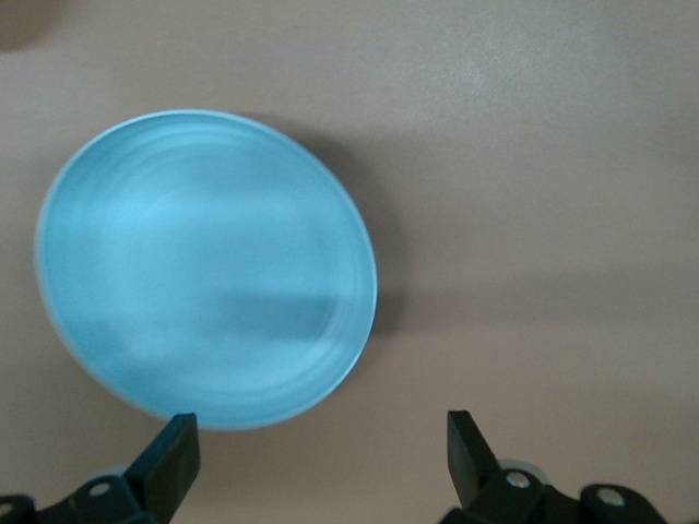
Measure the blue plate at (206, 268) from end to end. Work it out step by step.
Physical size ≈ 21.0 cm
Opposite edges: (37, 224), (374, 312)
Apparent size = √((374 - 37)² + (312 - 224)²) = 348 px
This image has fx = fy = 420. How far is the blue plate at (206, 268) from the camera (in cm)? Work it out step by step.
Depth = focal length × physical size / apparent size = 420 × 21.0 / 348 = 25.3 cm
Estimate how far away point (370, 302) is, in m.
0.26
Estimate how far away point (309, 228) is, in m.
0.26
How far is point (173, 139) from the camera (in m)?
0.25
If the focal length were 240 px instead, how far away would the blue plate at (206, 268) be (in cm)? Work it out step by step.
Depth = focal length × physical size / apparent size = 240 × 21.0 / 348 = 14.5 cm
